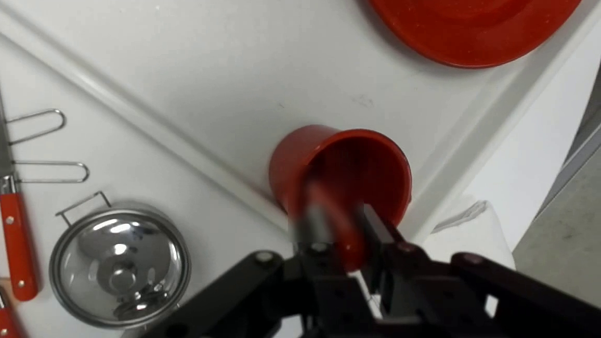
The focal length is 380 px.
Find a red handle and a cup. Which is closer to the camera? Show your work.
Red handle: at (15, 222), depth ≈ 27.3 cm
Cup: at (338, 169), depth ≈ 32.5 cm
Comparison: 27.3 < 32.5
Closer: red handle
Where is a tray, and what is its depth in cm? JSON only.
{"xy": [220, 72], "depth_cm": 29.2}
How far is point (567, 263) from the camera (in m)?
1.619
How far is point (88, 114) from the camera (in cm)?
27.6
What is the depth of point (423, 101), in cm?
34.1
